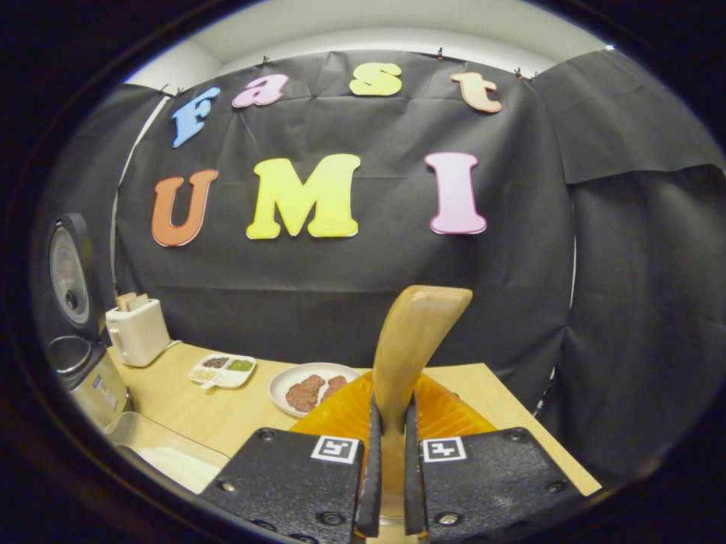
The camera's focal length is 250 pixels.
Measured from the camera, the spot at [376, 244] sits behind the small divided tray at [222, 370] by 234 mm.
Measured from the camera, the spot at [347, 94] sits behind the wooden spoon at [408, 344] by 610 mm.
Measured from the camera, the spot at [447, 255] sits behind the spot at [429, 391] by 591 mm.
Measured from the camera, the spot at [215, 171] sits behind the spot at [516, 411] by 399 mm.
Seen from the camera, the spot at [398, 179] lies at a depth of 711 mm.
